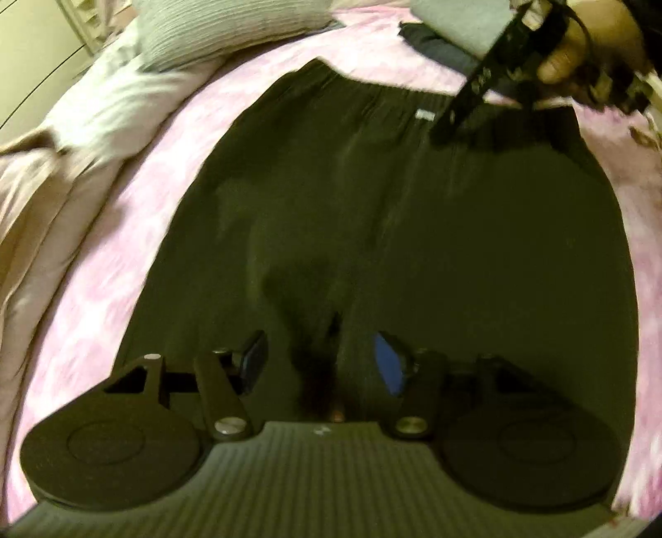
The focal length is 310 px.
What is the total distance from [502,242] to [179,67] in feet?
1.978

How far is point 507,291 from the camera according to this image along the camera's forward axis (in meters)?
0.185

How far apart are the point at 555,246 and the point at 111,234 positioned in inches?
19.31

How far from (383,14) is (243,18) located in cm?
29.6

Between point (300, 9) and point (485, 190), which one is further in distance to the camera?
point (300, 9)

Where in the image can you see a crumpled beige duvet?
(62, 157)

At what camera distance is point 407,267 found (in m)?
0.211

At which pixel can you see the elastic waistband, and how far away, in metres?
(372, 89), 0.314 metres

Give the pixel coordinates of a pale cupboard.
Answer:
(37,45)

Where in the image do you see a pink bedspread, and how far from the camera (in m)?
[123,257], 0.312 m

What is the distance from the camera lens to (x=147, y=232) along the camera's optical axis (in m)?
0.317

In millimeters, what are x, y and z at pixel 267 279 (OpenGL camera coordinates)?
(-42, -7, -223)

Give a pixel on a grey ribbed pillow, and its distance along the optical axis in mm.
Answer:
(194, 29), 410 mm

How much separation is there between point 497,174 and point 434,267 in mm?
111

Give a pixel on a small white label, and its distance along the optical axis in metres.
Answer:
(423, 114), 0.279 metres

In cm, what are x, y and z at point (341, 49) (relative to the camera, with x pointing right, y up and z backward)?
(2.7, 36.8, -41.6)

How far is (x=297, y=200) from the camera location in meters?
0.259

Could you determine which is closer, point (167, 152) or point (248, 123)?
point (248, 123)

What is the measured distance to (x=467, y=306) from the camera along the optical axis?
18.8 centimetres

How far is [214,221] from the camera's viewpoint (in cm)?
26.9

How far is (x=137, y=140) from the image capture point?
419 millimetres

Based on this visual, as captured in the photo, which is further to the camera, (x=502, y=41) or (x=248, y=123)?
(x=248, y=123)

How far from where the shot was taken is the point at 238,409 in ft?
0.229
